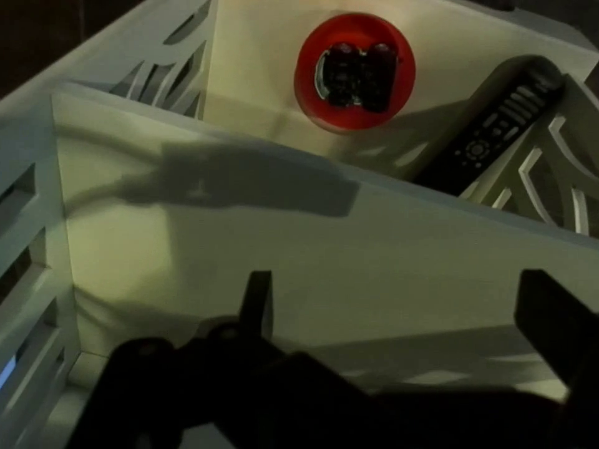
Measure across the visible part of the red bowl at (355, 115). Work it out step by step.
Actual size ≈ 12.1 cm
Edges: (294, 71), (415, 71)
Size in pixels = 415 - 294 = 121 px
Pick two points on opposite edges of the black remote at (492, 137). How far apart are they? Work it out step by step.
Actual size ≈ 5.3 cm
Edges: (473, 118), (505, 150)
Size in pixels = sqrt((505 - 473)^2 + (150 - 118)^2) = 45 px
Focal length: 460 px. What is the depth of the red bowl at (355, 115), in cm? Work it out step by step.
Depth = focal length * actual size / size in pixels = 460 * 12.1 / 121 = 46.0 cm
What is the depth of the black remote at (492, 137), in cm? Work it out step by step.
Depth = focal length * actual size / size in pixels = 460 * 5.3 / 45 = 54.2 cm
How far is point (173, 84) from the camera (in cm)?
38.6
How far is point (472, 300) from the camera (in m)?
0.27
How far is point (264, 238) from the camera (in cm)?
25.3
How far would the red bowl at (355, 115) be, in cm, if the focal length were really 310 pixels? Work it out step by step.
Depth = focal length * actual size / size in pixels = 310 * 12.1 / 121 = 31.0 cm
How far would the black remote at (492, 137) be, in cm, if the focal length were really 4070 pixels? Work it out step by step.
Depth = focal length * actual size / size in pixels = 4070 * 5.3 / 45 = 479.4 cm
